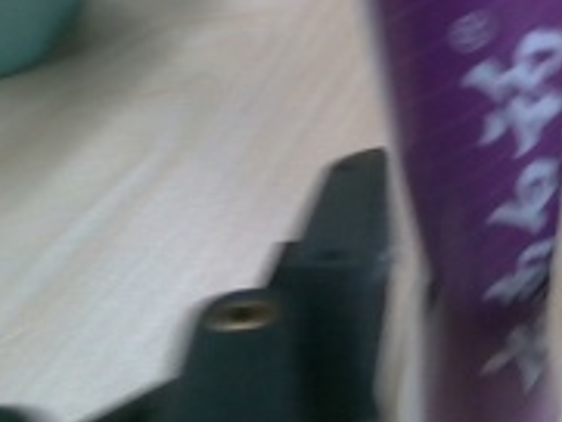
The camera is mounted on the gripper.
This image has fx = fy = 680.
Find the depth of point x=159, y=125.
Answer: 21.3 cm
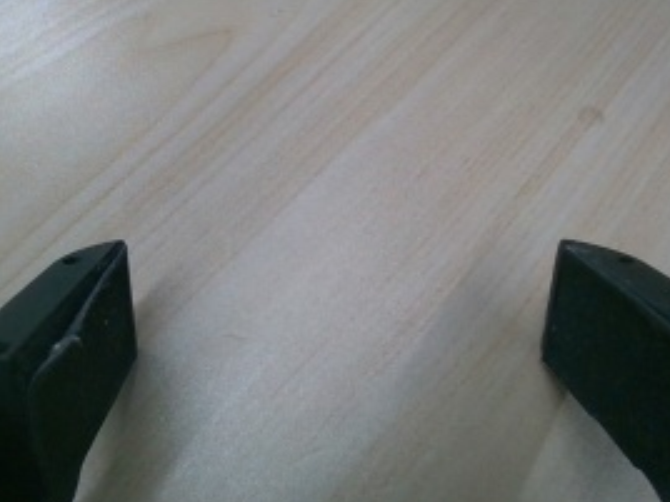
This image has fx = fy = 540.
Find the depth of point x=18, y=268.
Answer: 11.0 cm
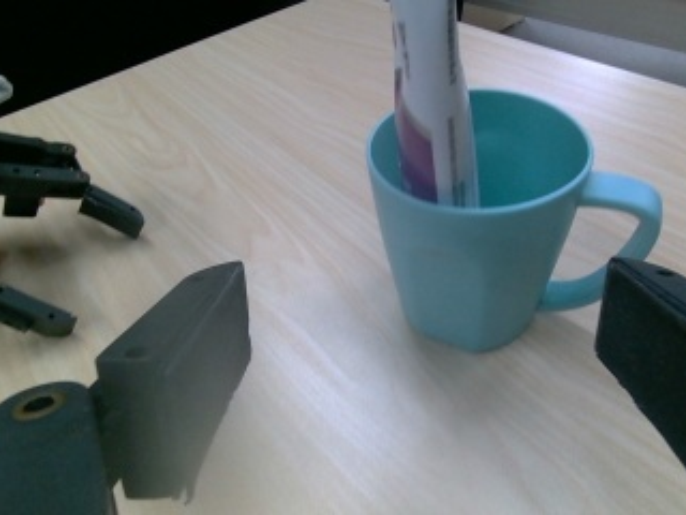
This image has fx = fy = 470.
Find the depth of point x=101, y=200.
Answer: 31.6 cm
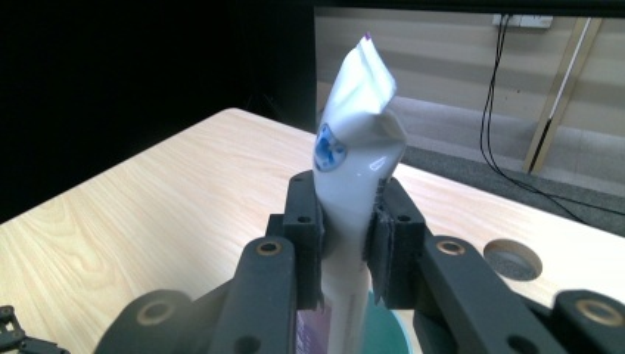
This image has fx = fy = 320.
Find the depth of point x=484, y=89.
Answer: 133.3 cm
